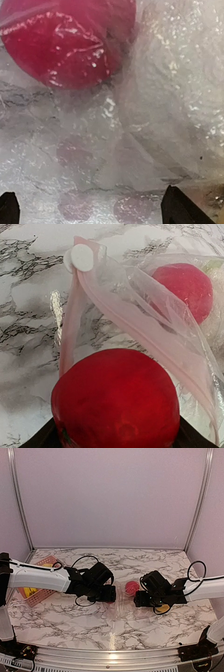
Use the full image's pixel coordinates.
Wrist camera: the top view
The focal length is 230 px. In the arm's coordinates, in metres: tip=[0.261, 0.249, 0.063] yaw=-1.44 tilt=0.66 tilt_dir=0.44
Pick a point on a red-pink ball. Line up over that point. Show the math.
Red-pink ball: pixel (68, 18)
Where the gripper would land: (107, 177)
Offset right in the image ≈ -0.006 m
Offset up in the image ≈ 0.079 m
Image right, in the arm's axes = (cos(yaw), sin(yaw)) = (cos(-1.44), sin(-1.44)) = (0.130, -0.991)
Image up, in the arm's axes = (-sin(yaw), cos(yaw)) = (0.991, 0.130)
Move = offset right · image right + offset up · image up = -0.006 · (0.130, -0.991) + 0.079 · (0.991, 0.130) = (0.078, 0.016) m
New position = tip + move = (0.261, 0.249) + (0.078, 0.016) = (0.339, 0.265) m
Distance to move = √(0.078² + 0.016²) = 0.080 m
Lined up to begin with (within 0.02 m)? 0.080 ≥ 0.02, so no
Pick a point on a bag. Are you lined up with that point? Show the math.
Bag: pixel (12, 149)
Where the gripper would land: (107, 177)
Offset right in the image ≈ -0.074 m
Offset up in the image ≈ 0.016 m
Image right, in the arm's axes = (cos(yaw), sin(yaw)) = (cos(-1.44), sin(-1.44)) = (0.130, -0.991)
Image up, in the arm's axes = (-sin(yaw), cos(yaw)) = (0.991, 0.130)
Move = offset right · image right + offset up · image up = -0.074 · (0.130, -0.991) + 0.016 · (0.991, 0.130) = (0.006, 0.075) m
New position = tip + move = (0.261, 0.249) + (0.006, 0.075) = (0.267, 0.324) m
Distance to move = √(0.006² + 0.075²) = 0.075 m
Lined up (within 0.02 m)? 0.075 ≥ 0.02, so no
